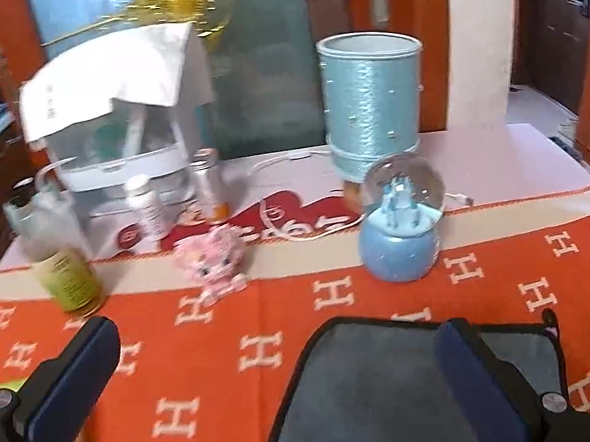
### Does the pink toy stay within the width that fits between gripper fingers opened to 20 cm? Reply YES or NO.
YES

### To bring the orange H-patterned table cloth seen at [215, 350] to the blue snow globe, should the robot move it toward the left or the right side of the image?
right

### Compared to the teal cylinder, is the yellow-labelled bottle more to the left or to the right in this photo?
left

